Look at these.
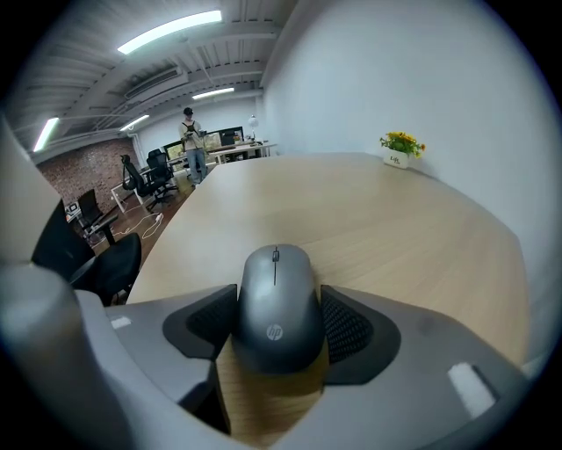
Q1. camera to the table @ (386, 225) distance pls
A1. 7 inches.

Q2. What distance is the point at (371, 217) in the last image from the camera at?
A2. 7 inches.

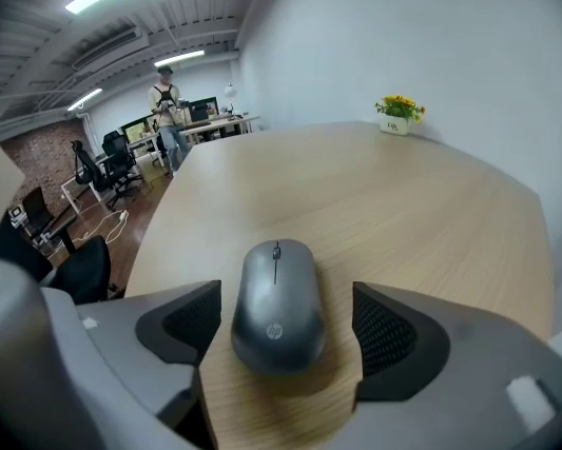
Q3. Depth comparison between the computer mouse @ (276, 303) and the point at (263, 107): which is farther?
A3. The point at (263, 107).

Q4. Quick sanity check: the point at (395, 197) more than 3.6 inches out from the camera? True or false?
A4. True.

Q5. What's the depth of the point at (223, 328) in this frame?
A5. 4 inches.

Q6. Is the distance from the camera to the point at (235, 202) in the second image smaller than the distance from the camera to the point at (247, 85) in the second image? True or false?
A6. True.

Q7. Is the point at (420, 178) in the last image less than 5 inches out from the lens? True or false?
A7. False.

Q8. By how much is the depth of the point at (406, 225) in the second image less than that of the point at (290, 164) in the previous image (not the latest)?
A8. 14 inches.

